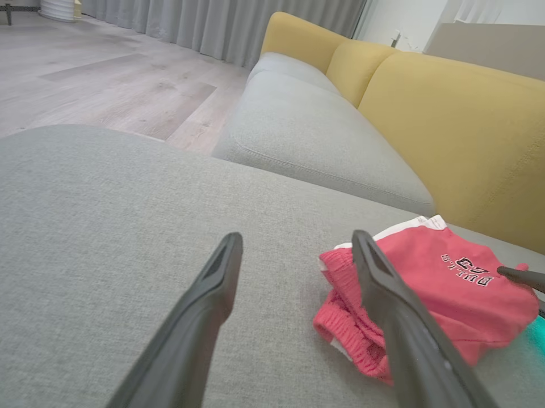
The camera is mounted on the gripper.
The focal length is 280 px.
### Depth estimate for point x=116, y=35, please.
Around 2717 mm

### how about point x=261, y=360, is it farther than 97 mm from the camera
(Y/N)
Y

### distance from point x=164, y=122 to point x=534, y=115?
Around 1385 mm

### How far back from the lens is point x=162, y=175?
Around 334 mm

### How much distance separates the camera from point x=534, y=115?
Around 535 mm

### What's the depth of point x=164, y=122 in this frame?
Around 1392 mm

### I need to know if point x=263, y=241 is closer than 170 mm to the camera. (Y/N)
N

